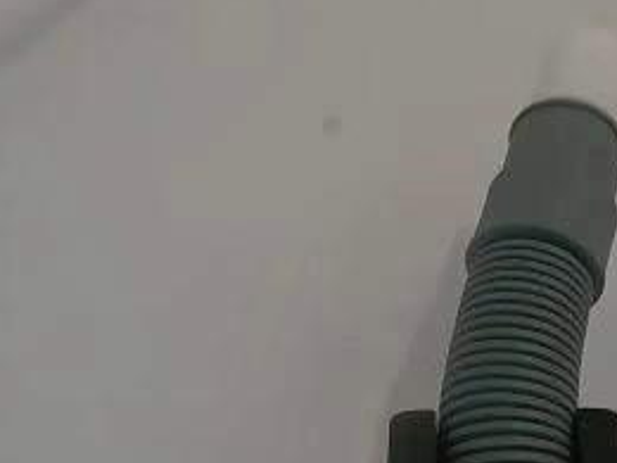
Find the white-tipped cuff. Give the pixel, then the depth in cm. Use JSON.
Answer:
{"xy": [554, 198], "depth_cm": 15.9}

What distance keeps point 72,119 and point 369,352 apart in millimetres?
139

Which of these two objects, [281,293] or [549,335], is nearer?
[549,335]

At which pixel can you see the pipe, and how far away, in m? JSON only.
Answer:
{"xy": [520, 385], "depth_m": 0.141}

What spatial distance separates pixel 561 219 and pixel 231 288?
0.101 metres

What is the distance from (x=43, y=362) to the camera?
230 millimetres

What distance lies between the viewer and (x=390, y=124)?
26.9 centimetres

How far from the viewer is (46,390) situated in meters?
0.224

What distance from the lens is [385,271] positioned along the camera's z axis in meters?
0.228

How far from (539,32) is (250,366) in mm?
143

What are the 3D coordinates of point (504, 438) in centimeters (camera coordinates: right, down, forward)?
(2.9, 3.1, 13.7)

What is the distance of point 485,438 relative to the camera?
5.41 inches

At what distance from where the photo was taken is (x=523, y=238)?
0.505 feet

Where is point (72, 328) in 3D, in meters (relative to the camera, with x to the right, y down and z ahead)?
(-0.056, 0.024, 0.236)

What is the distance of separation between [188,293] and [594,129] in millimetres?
111

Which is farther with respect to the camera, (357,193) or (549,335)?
(357,193)

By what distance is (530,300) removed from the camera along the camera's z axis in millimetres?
148

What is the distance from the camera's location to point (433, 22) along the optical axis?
0.301m
